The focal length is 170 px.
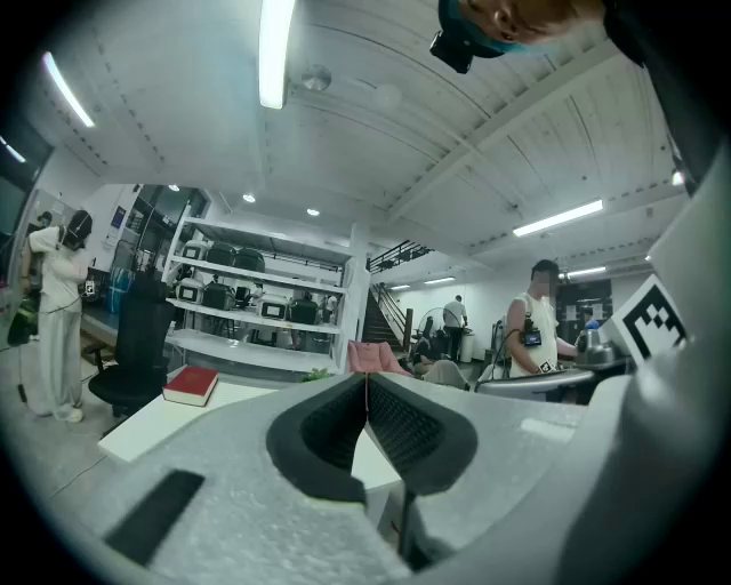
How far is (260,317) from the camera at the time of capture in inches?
60.54

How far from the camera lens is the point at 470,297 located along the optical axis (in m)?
4.56

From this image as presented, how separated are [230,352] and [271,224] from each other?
5.48 m

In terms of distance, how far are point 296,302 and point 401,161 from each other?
1969 mm

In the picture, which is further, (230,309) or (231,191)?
(231,191)

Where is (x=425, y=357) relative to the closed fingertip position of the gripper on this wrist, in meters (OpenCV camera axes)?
(0.989, 1.096, 2.582)

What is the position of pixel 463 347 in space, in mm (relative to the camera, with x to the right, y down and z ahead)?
(2498, 1528, 3963)

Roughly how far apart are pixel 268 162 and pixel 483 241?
4.00 metres

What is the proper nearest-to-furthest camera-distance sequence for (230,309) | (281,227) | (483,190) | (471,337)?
(230,309)
(483,190)
(471,337)
(281,227)

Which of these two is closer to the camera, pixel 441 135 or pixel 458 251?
pixel 441 135

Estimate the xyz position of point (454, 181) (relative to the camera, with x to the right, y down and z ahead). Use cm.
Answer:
(109.6, -134.1, 180.7)

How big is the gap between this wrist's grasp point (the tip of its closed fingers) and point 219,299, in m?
2.00

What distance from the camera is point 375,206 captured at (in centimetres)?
265.1

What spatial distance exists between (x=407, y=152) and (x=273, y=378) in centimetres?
318.8

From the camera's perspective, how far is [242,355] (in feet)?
4.77

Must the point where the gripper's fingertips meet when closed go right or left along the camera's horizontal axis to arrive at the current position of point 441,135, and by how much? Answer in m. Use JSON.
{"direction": "right", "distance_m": 0.728}

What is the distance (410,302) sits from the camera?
6.84 m

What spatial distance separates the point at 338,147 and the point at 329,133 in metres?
0.21

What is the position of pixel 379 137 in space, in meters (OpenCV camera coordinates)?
(0.142, -1.548, 1.429)

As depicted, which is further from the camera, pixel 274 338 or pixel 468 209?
pixel 274 338

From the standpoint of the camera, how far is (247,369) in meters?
1.86

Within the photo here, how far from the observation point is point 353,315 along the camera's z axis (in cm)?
229.2

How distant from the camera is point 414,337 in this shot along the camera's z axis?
5.34m

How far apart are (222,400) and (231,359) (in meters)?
1.04

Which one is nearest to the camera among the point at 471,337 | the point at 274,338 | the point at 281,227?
the point at 274,338

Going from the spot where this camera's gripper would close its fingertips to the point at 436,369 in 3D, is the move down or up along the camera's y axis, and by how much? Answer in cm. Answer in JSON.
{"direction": "down", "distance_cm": 88.6}

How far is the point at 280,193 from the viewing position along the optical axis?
215.5 cm
